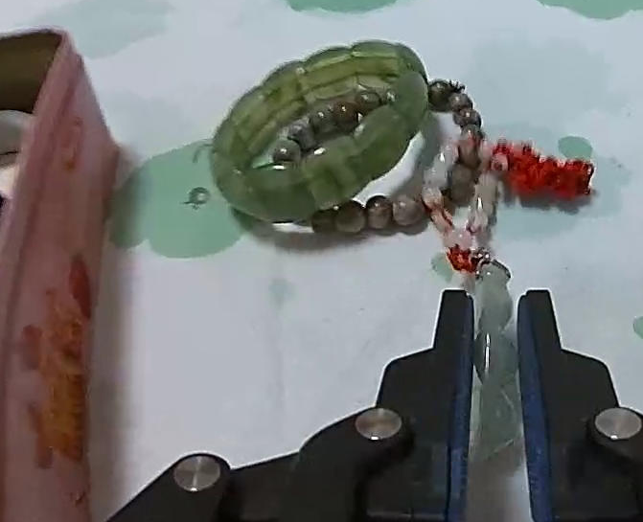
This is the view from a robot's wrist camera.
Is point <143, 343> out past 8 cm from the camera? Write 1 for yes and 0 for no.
1
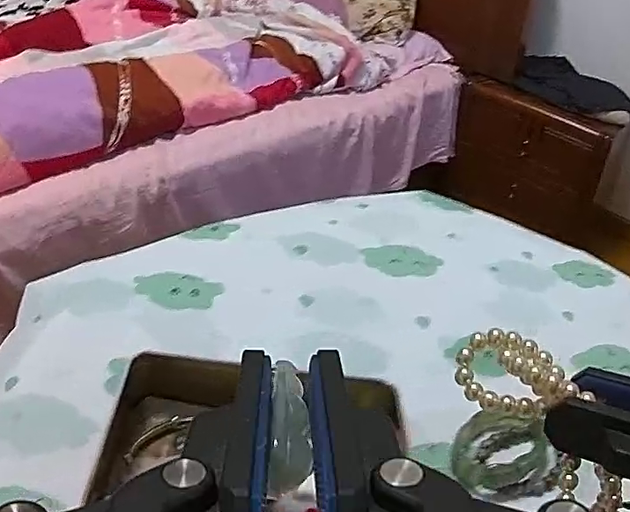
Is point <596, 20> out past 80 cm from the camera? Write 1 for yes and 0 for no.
1
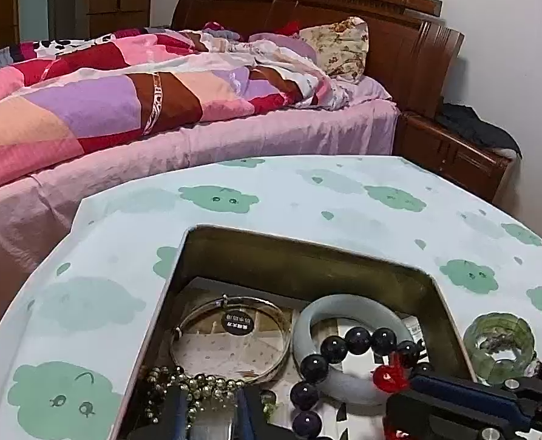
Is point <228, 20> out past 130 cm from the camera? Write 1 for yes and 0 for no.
1
